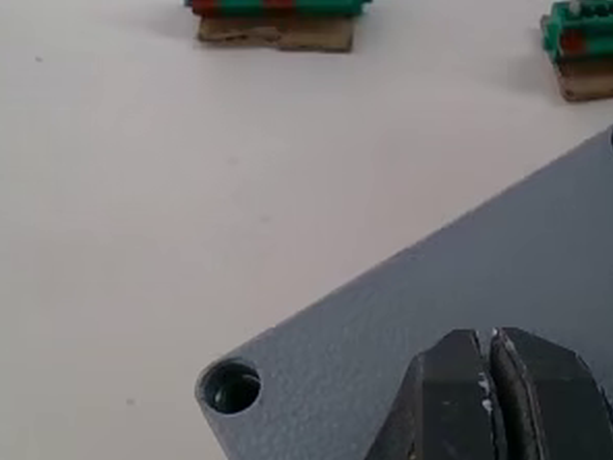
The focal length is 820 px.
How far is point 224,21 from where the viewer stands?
0.739 feet

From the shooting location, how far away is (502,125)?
0.204m

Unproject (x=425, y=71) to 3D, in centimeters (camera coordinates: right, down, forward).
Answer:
(3.2, -4.1, 21.6)

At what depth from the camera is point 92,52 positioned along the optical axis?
0.226 metres

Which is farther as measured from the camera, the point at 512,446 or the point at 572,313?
the point at 572,313

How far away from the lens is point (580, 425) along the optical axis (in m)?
0.070

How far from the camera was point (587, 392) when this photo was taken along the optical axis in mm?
76

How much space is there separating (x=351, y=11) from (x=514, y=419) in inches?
6.37

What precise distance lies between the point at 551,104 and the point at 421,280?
11.0 cm

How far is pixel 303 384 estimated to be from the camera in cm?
11.0

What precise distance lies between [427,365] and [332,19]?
15.5 centimetres

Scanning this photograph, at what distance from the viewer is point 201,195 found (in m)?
0.197

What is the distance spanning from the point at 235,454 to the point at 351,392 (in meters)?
0.017

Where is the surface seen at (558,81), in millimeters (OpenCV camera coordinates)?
(66, -39, 211)

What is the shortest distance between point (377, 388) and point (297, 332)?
14 mm

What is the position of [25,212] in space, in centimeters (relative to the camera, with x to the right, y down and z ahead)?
(-6.4, -0.4, 19.8)

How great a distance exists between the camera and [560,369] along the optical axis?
0.081 metres

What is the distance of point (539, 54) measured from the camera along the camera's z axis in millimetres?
216

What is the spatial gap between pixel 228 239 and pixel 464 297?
87mm
